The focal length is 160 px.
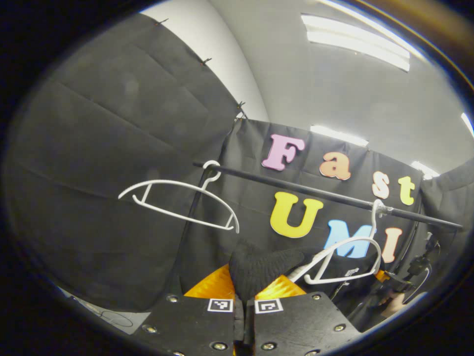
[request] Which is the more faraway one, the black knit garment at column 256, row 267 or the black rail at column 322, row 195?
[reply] the black rail
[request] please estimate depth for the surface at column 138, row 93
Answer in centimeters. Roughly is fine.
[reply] 54 centimetres
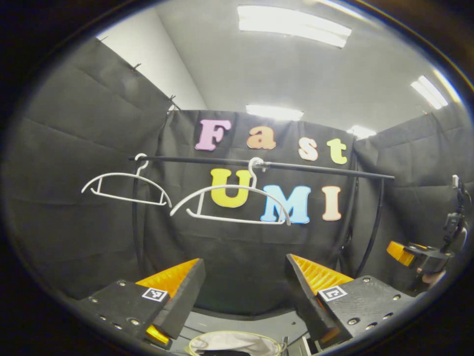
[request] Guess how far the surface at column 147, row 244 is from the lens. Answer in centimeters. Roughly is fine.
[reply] 99 centimetres
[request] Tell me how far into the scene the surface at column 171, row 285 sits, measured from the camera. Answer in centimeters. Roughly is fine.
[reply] 10 centimetres
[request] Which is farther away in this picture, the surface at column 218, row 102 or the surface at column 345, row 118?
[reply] the surface at column 218, row 102
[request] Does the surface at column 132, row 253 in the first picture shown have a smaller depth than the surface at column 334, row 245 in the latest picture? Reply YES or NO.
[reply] YES
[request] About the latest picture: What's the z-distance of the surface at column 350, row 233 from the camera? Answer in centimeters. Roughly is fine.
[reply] 84 centimetres
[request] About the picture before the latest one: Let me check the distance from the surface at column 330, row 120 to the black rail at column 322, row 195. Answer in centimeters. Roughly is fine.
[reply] 309 centimetres
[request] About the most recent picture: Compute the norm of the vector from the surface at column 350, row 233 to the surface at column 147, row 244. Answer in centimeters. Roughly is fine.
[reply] 152 centimetres
